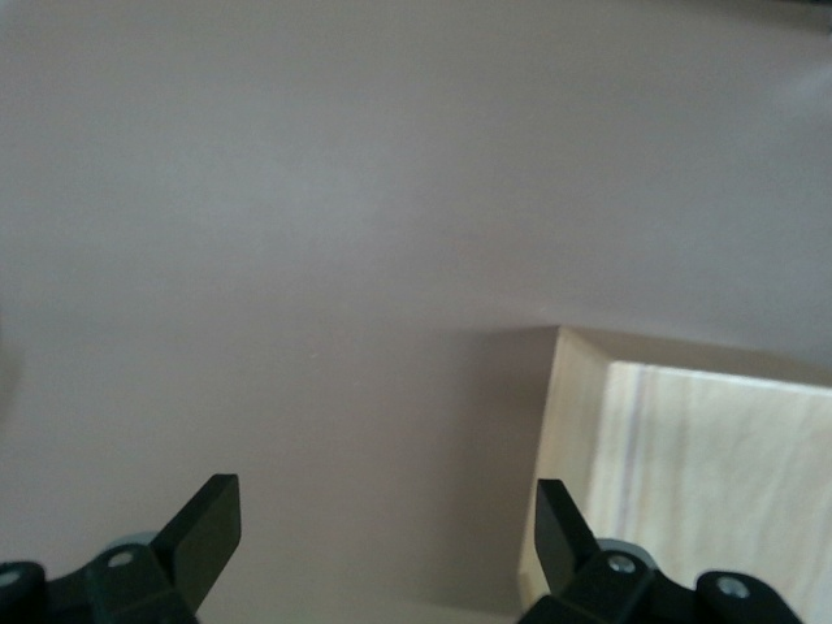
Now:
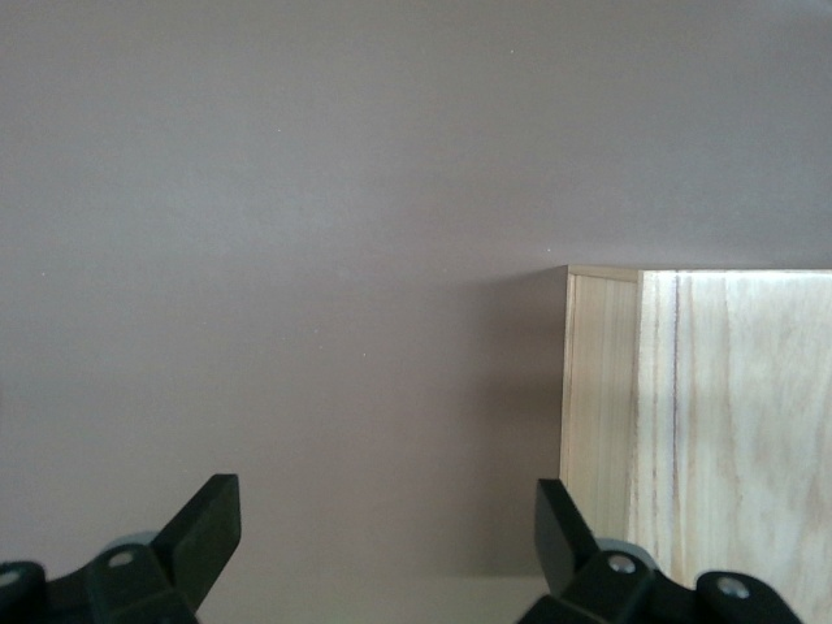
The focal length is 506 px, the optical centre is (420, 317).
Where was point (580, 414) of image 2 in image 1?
[551, 471]
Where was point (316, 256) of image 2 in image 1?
[323, 288]
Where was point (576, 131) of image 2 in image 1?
[583, 200]
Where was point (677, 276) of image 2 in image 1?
[644, 370]
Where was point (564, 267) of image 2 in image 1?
[556, 327]
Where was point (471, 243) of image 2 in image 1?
[469, 294]
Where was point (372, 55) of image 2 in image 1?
[397, 106]
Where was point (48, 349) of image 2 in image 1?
[72, 341]
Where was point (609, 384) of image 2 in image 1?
[574, 454]
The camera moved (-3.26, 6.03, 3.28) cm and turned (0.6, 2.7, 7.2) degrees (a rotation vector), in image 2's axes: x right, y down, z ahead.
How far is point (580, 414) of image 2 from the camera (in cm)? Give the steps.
Match in image 1: (551, 471)
Lens distortion: small
Without the rotation = (551, 471) rotated by (-0.6, -2.7, -7.2) degrees = (545, 459)
Shift in y = 459 - 414 = 45 px
Pixels from centre = 459 - 317 = 142 px
Depth = (focal length * move down - pixels from centre * move ahead) / shift = (506 * 6.03 - 142 * 3.28) / 45 = (3051.18 - 465.76) / 45 = 2585.42 / 45 = 57.5 cm
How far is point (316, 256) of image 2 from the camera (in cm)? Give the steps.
Match in image 1: (323, 288)
Lens distortion: small
Without the rotation = (323, 288) rotated by (-0.6, -2.7, -7.2) degrees = (296, 307)
Shift in y = 307 - 256 = 51 px
Pixels from centre = 307 - 317 = -10 px
Depth = (focal length * move down - pixels from centre * move ahead) / shift = (506 * 6.03 - (-10) * 3.28) / 51 = (3051.18 - (-32.8)) / 51 = 3083.98 / 51 = 60.5 cm
